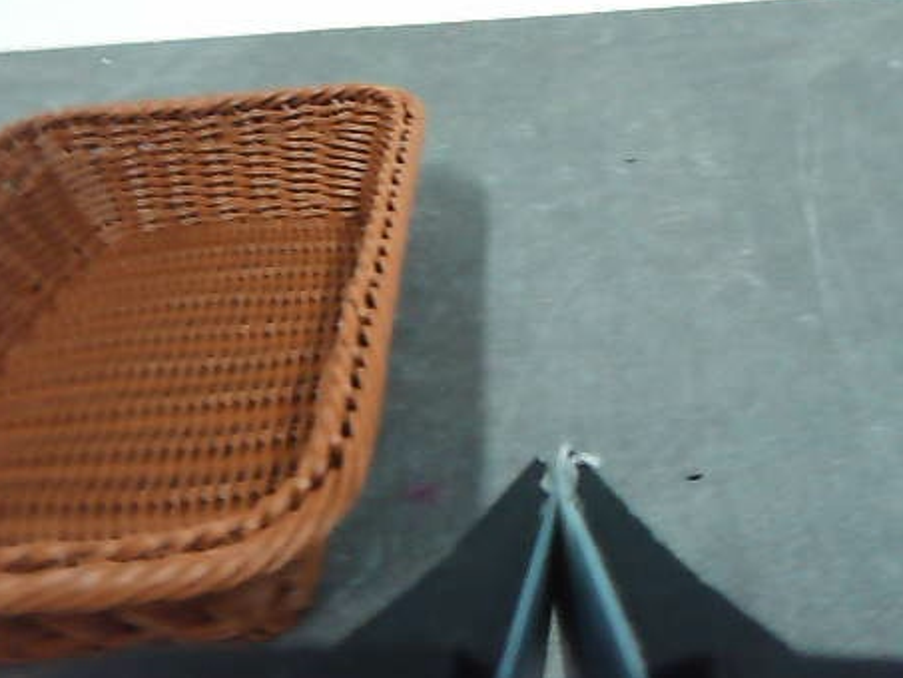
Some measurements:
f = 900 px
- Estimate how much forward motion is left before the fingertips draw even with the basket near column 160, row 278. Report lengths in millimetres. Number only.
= 263
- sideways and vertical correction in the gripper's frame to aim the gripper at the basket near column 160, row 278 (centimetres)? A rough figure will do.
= left by 18, down by 6
